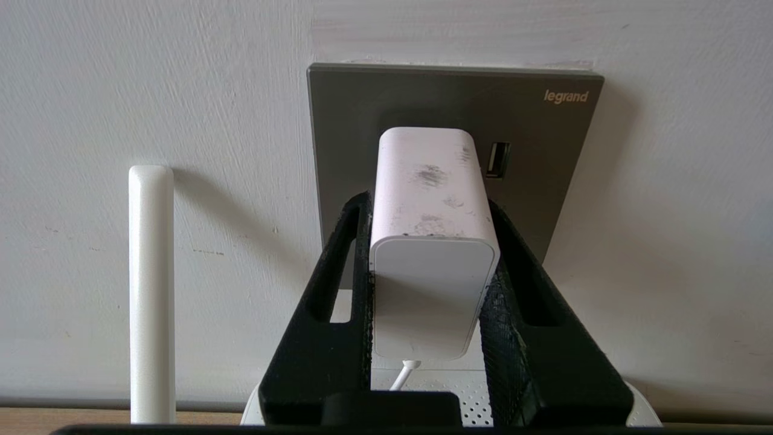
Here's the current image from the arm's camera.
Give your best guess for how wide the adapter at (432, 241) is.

3 cm

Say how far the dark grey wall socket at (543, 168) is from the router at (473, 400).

13 cm

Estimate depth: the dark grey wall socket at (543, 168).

13 cm

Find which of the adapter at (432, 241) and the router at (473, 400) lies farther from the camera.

The router

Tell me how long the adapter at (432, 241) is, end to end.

7 cm

